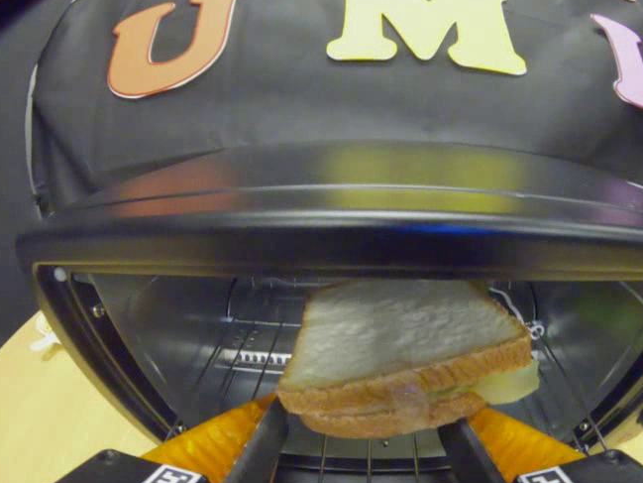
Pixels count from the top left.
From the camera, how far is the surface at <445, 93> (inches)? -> Approximately 16.5 inches.
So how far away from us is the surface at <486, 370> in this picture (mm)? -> About 96 millimetres from the camera.
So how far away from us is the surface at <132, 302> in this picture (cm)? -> Around 12.9 centimetres.
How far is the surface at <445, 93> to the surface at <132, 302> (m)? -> ~0.497 metres
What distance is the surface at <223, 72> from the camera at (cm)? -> It's about 43.4 centimetres away.
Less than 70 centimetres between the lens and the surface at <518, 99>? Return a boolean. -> true
